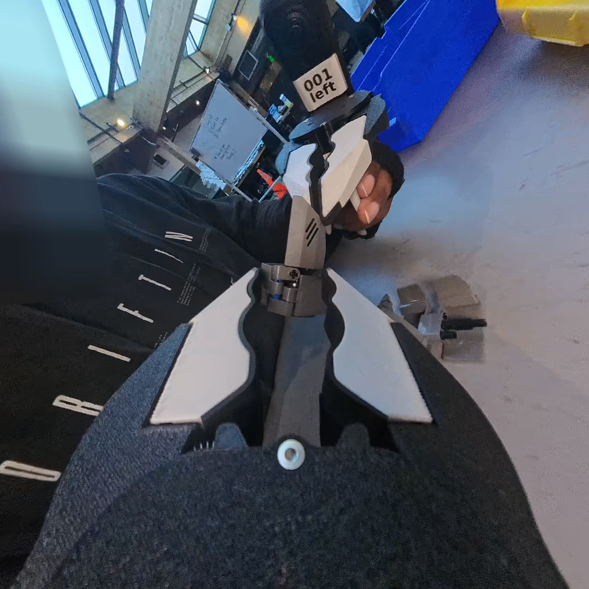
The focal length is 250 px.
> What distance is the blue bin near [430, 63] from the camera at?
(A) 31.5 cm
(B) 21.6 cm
A
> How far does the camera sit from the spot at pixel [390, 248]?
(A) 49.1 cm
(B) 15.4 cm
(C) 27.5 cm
C
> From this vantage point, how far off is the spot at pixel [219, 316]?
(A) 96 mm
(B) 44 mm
A
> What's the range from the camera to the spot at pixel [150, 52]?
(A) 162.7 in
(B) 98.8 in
A
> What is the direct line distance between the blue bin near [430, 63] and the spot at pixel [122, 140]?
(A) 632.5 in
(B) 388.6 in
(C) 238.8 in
C
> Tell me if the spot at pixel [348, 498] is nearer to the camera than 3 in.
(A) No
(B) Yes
B
